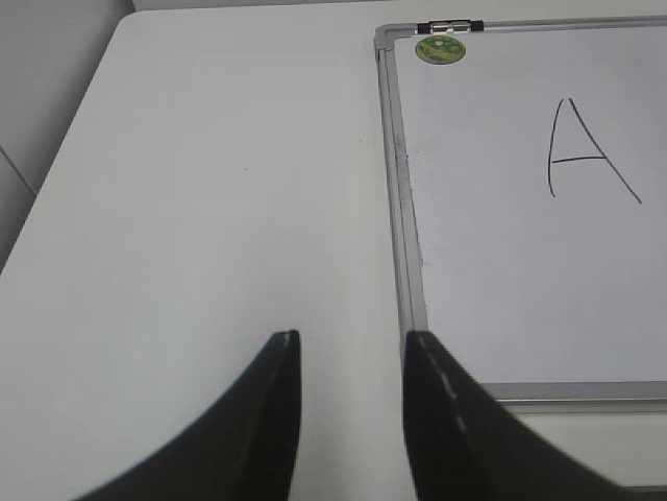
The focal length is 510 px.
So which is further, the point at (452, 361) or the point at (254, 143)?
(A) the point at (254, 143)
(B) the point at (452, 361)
A
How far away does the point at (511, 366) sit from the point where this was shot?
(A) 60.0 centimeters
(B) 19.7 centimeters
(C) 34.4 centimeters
C
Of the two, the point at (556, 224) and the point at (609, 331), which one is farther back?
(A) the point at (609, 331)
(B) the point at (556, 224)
B
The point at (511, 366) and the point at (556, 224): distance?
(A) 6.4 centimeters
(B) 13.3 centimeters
B
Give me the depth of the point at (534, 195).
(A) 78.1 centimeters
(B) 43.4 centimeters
B
